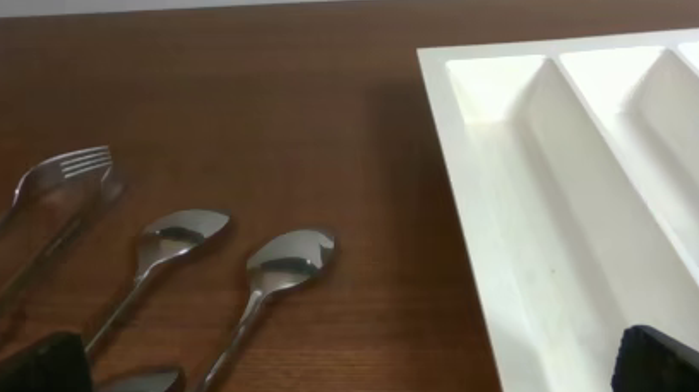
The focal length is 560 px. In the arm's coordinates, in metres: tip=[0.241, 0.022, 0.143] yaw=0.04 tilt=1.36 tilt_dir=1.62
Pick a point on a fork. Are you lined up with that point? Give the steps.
Fork: at (64, 175)
Going straight down, the gripper lands: below the image
Gap right in the image: about -0.219 m
Gap up in the image: about 0.253 m
Image right, in the arm's axes = (cos(yaw), sin(yaw)) = (cos(0.04), sin(0.04)) = (0.999, 0.040)
Image up, in the arm's axes = (-sin(yaw), cos(yaw)) = (-0.040, 0.999)
Move = gap right * image right + gap up * image up = -0.219 * (0.999, 0.040) + 0.253 * (-0.040, 0.999) = (-0.229, 0.244) m
Goal = tip + move = (0.241, 0.022) + (-0.229, 0.244) = (0.012, 0.266) m
Distance to move = sqrt((-0.229)^2 + 0.244^2) = 0.335 m
Lined up (within 0.02 m)? 0.335 >= 0.02, so no
